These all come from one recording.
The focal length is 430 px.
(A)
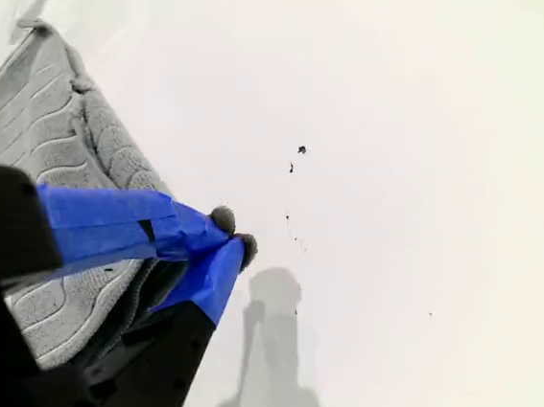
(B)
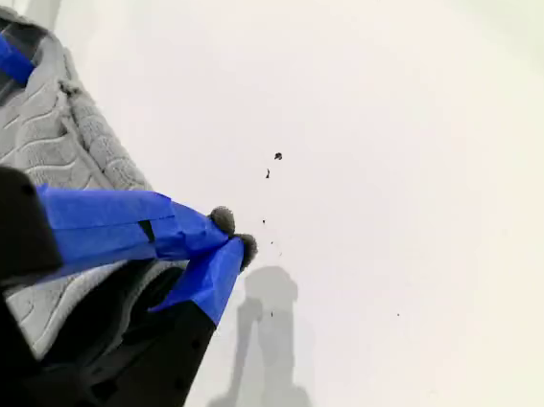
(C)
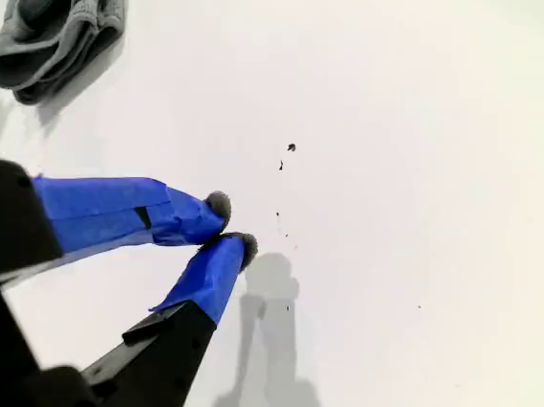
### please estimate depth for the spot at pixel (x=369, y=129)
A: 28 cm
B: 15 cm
B

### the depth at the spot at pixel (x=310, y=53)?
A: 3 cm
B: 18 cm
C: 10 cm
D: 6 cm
B

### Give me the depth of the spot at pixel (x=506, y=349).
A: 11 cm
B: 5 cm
A

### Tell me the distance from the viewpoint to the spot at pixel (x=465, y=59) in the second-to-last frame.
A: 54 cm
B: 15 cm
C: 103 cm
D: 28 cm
B

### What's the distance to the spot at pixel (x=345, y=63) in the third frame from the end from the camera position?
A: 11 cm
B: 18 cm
B

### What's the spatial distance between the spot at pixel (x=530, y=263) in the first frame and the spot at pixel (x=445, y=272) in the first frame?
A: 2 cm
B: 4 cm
A

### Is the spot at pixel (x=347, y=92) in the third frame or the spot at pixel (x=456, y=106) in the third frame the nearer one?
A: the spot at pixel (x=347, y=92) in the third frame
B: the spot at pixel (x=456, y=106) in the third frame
B

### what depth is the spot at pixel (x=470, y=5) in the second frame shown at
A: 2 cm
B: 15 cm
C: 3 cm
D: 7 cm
B

